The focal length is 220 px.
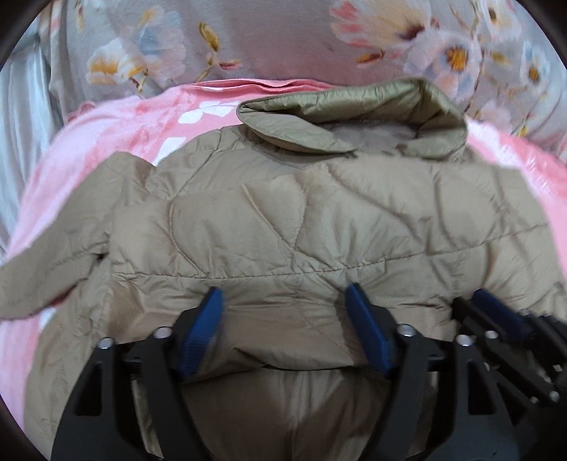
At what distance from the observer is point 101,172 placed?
0.18 meters

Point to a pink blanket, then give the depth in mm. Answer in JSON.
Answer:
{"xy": [117, 141], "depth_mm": 260}

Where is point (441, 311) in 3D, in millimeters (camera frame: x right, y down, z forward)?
(101, 52, 105)

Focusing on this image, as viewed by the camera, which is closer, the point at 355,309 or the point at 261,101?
the point at 355,309

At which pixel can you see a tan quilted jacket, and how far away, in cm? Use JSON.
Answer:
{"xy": [283, 220], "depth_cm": 13.3}

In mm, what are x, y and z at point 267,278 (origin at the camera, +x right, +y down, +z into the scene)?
(-9, 27, 117)

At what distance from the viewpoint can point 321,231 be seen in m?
0.13

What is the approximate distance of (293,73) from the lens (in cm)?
34.0

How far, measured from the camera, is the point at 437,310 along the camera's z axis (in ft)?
0.35

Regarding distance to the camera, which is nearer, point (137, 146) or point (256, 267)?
point (256, 267)

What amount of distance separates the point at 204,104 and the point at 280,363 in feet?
1.42

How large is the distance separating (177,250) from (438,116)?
29.2cm

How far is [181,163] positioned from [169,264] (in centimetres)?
13.3

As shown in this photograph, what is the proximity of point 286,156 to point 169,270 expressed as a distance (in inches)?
5.70

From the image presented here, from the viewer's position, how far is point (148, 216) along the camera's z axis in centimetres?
13.9

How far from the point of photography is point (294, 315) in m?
0.11

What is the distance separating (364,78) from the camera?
320 millimetres

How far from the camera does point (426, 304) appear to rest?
10.7cm

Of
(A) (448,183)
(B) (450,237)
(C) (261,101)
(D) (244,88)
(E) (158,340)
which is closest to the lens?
(E) (158,340)
